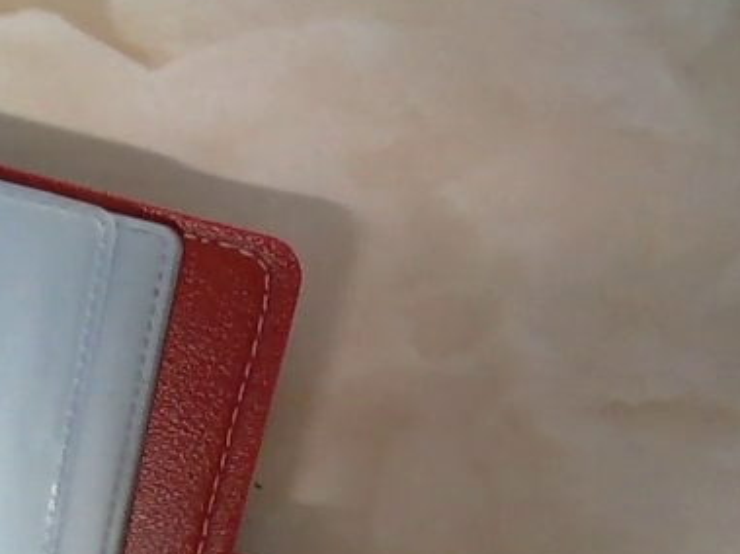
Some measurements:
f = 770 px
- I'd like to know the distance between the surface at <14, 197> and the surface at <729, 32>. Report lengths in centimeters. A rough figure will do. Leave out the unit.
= 10
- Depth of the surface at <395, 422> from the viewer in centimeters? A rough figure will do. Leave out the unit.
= 11
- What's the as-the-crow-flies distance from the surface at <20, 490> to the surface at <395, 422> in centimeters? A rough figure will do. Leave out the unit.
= 5
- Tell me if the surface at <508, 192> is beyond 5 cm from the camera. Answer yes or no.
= yes
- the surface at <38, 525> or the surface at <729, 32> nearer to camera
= surface at <38, 525>
